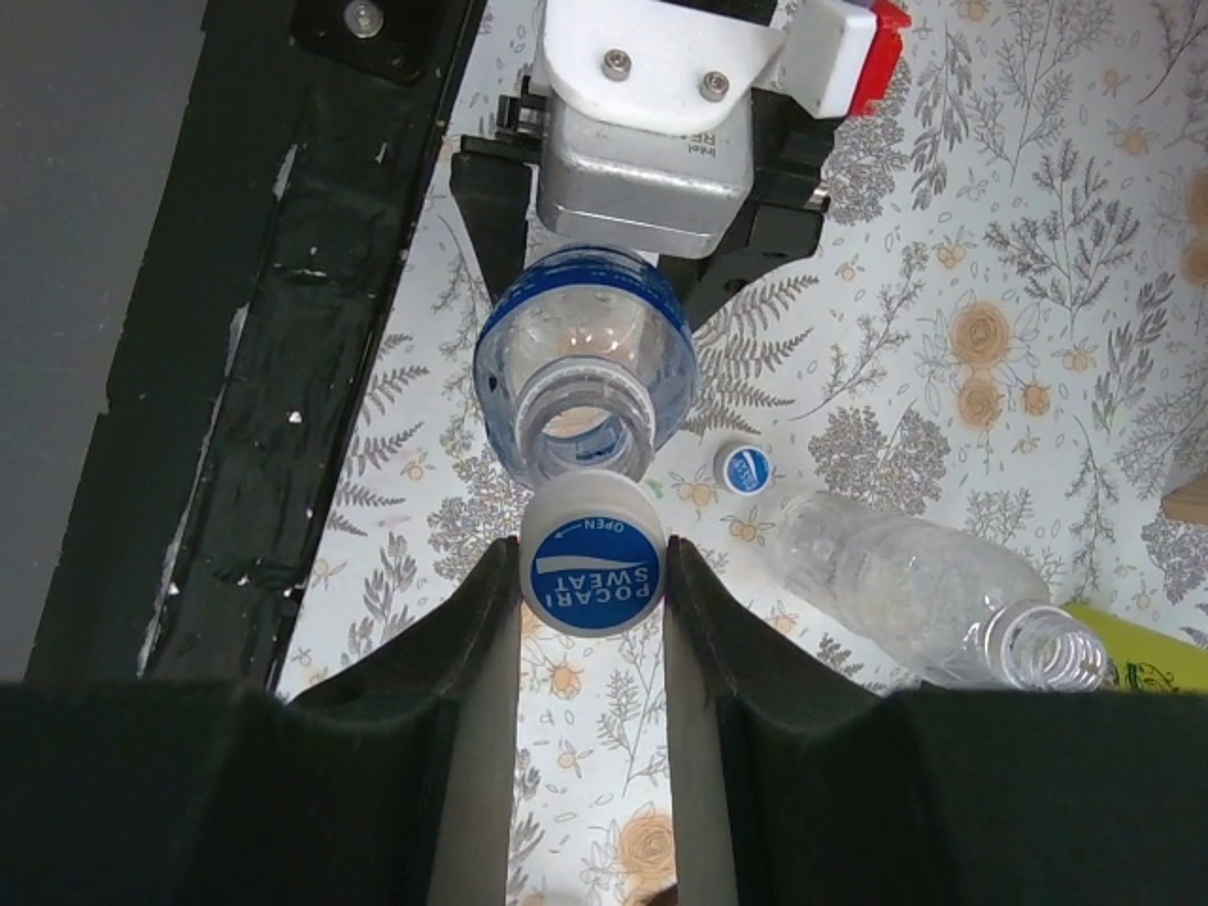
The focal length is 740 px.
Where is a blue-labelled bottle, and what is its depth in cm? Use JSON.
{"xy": [586, 353], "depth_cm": 17.4}
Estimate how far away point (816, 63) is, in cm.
13.9
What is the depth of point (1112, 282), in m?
0.460
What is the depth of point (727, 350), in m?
0.428
